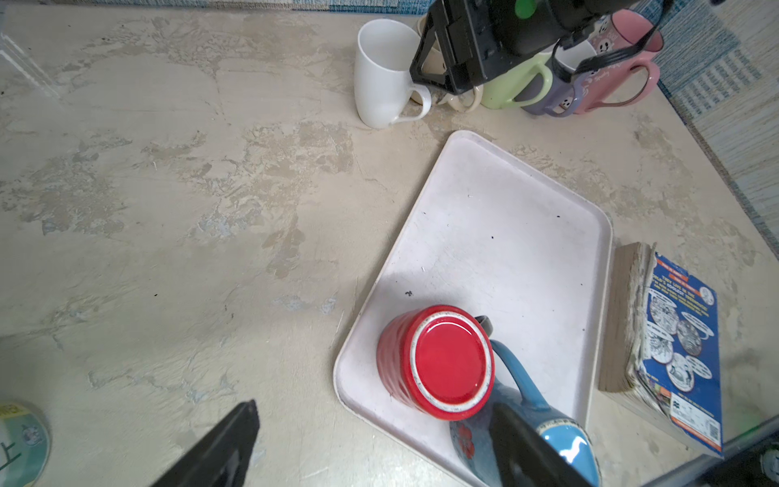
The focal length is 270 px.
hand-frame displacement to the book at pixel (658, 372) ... Right: 32.7 cm, down: 18.2 cm, forward: 14.6 cm
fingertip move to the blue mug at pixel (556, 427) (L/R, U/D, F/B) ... Right: 13.4 cm, down: 11.8 cm, forward: 5.5 cm
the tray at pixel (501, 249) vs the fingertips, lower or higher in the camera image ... Higher
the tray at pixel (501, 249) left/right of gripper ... Right
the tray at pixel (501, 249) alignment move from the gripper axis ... Right: 17.4 cm, down: 9.1 cm
